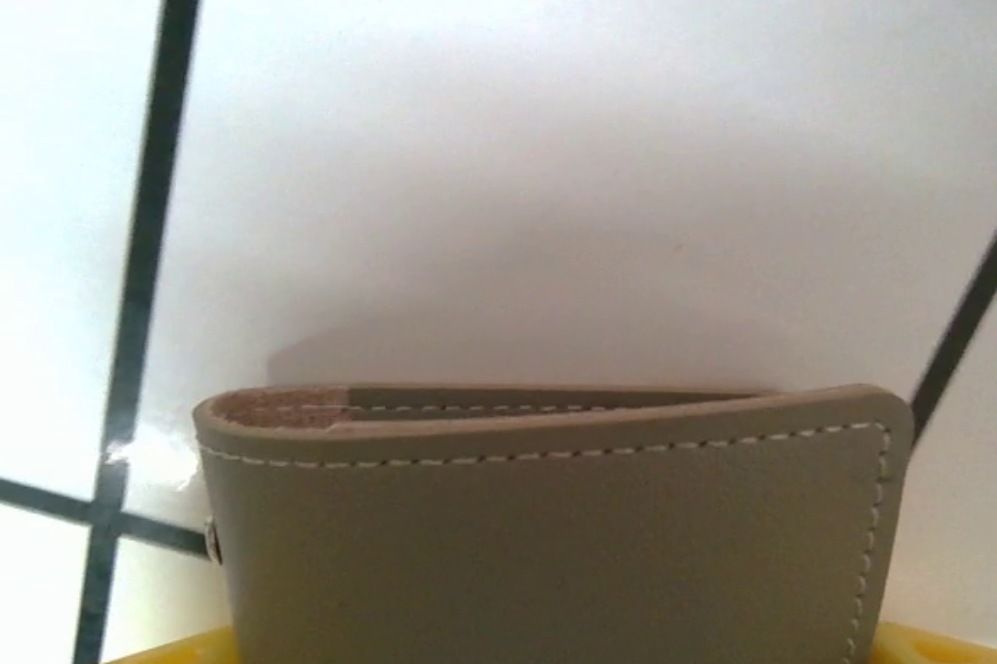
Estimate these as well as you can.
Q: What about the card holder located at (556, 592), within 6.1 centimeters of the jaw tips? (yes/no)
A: Yes.
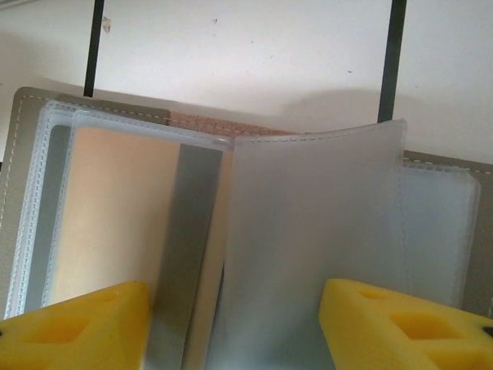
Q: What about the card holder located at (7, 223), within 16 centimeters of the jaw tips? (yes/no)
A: Yes.
